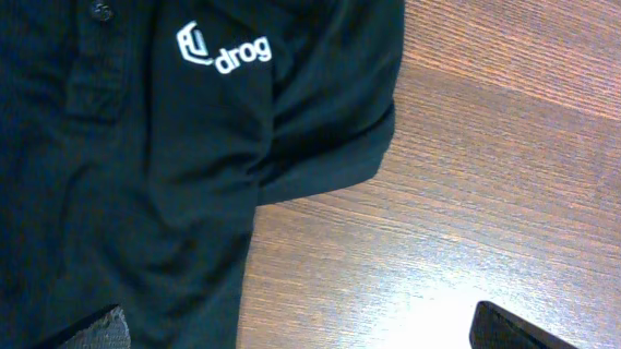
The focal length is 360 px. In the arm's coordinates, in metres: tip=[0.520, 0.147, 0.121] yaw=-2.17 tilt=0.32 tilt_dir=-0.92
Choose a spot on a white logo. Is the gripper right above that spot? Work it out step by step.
White logo: at (253, 50)
Where the gripper would land: (279, 219)
Offset right in the picture ~ -0.015 m
Offset up in the picture ~ 0.094 m
Picture right, in the arm's axes = (cos(yaw), sin(yaw)) = (cos(-2.17), sin(-2.17)) = (-0.564, -0.826)
Picture up, in the arm's axes = (-sin(yaw), cos(yaw)) = (0.826, -0.564)
Move = offset right * picture right + offset up * picture up = -0.015 * (-0.564, -0.826) + 0.094 * (0.826, -0.564) = (0.086, -0.041) m
New position = tip + move = (0.520, 0.147) + (0.086, -0.041) = (0.606, 0.106) m
Length of the move = sqrt(0.086**2 + (-0.041)**2) = 0.095 m
Lined up (within 0.02 m)? 0.095 >= 0.02, so no
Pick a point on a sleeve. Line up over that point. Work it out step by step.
Sleeve: at (338, 55)
Where the gripper would land: (279, 219)
Offset right in the picture ~ 0.031 m
Offset up in the picture ~ 0.094 m
Picture right, in the arm's axes = (cos(yaw), sin(yaw)) = (cos(-2.17), sin(-2.17)) = (-0.564, -0.826)
Picture up, in the arm's axes = (-sin(yaw), cos(yaw)) = (0.826, -0.564)
Move = offset right * picture right + offset up * picture up = 0.031 * (-0.564, -0.826) + 0.094 * (0.826, -0.564) = (0.060, -0.079) m
New position = tip + move = (0.520, 0.147) + (0.060, -0.079) = (0.580, 0.068) m
Length of the move = sqrt(0.060**2 + (-0.079)**2) = 0.099 m
Lined up to begin with (within 0.02 m)? 0.099 >= 0.02, so no
